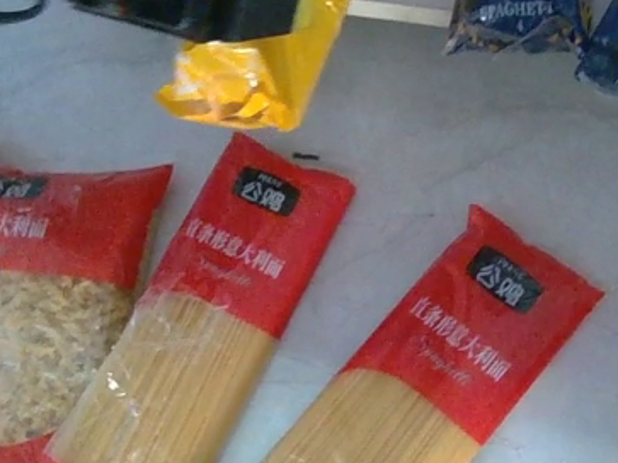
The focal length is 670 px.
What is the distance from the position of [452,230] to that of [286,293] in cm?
10.4

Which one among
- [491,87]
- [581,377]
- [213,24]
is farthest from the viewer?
[491,87]

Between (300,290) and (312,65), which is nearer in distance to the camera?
(312,65)

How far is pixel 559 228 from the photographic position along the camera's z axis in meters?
0.372

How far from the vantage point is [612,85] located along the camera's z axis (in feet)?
1.002

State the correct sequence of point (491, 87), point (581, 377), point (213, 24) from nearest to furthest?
point (213, 24), point (581, 377), point (491, 87)

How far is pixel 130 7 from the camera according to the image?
0.261 metres

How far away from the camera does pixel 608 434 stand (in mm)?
323

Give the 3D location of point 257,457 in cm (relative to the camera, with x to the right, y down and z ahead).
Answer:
(-2.8, 12.7, 37.7)

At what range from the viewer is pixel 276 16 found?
0.295m

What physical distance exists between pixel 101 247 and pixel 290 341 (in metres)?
0.128

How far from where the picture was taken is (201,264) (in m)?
0.392

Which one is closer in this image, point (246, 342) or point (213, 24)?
point (213, 24)

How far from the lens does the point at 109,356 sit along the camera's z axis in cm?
39.4

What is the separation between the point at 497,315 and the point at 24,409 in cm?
27.5

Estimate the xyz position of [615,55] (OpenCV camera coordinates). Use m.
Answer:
(0.144, -0.083, 0.303)

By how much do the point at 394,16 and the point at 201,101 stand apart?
142 millimetres

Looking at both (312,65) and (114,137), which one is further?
(114,137)

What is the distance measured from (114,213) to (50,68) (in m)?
0.174

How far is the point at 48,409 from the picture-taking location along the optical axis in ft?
1.303

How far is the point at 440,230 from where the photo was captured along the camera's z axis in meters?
0.394

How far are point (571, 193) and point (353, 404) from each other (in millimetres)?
175

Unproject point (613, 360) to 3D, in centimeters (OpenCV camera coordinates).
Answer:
(16.2, 6.8, 33.6)
